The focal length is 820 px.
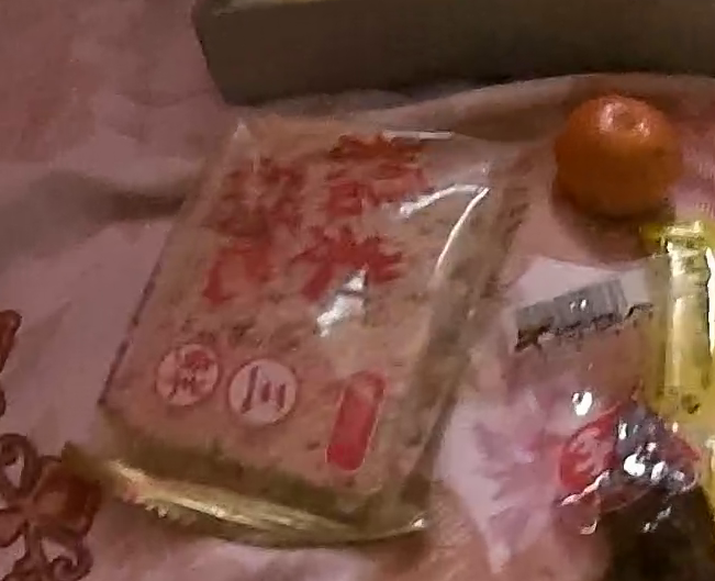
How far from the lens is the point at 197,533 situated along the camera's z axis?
0.560 ft

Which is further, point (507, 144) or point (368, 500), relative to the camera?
point (507, 144)

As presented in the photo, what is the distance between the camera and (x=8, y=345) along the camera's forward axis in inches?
8.09

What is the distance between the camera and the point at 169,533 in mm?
172

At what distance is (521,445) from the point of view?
177mm

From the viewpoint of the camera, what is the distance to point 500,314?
198 millimetres

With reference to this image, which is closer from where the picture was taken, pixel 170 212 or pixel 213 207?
pixel 213 207

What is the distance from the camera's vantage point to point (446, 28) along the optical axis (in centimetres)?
23.5

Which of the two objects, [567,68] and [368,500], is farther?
[567,68]

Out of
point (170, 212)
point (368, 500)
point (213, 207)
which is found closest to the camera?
point (368, 500)

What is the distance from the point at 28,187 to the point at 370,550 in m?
0.147

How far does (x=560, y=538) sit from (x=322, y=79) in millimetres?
160

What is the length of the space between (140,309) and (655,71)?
16.4 cm

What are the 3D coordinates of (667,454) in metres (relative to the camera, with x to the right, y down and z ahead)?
(0.064, 0.033, 0.157)

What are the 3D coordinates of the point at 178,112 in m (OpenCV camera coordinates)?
(-0.060, -0.059, 0.262)

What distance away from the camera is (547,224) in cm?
21.3

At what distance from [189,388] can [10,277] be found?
7.8 centimetres

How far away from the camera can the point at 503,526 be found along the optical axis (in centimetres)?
16.7

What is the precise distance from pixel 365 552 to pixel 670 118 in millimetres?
154

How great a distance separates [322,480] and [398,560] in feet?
0.078

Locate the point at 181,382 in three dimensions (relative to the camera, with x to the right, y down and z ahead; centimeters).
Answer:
(-4.0, 1.9, 18.0)

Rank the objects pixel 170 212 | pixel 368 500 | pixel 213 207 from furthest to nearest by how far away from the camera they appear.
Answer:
1. pixel 170 212
2. pixel 213 207
3. pixel 368 500

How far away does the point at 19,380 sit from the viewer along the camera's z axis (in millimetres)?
199
